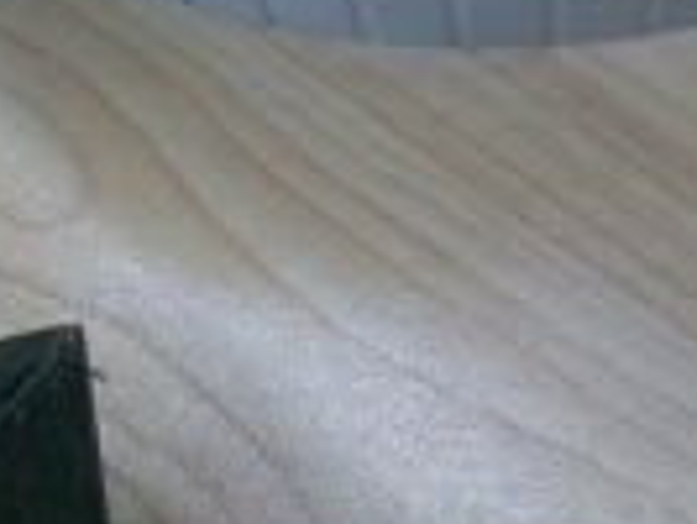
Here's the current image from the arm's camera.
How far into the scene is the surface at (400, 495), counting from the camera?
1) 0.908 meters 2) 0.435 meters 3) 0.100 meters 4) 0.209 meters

3)

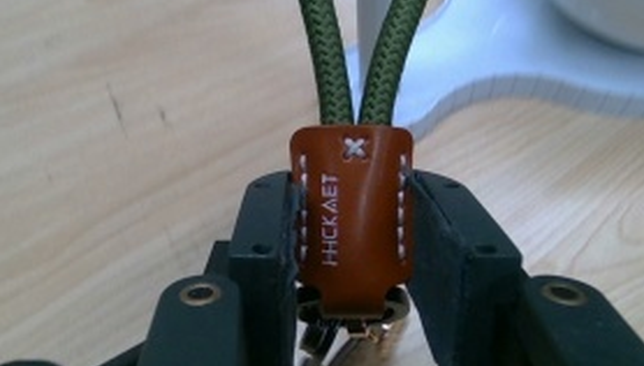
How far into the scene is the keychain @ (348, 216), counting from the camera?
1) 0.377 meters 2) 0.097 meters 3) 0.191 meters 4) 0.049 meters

2)

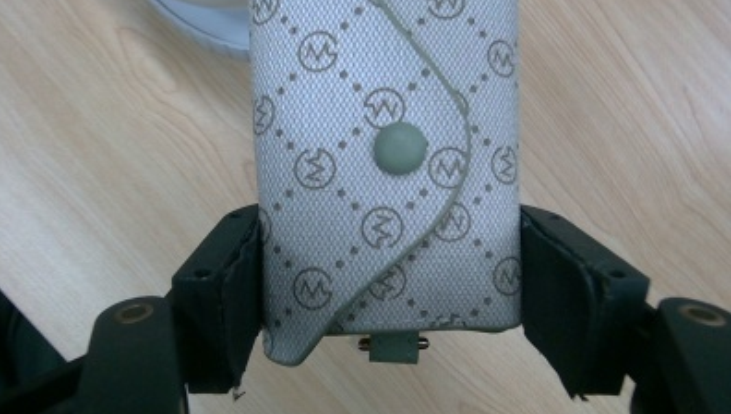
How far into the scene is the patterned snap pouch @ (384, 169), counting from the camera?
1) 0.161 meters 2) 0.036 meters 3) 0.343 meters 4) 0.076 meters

4)

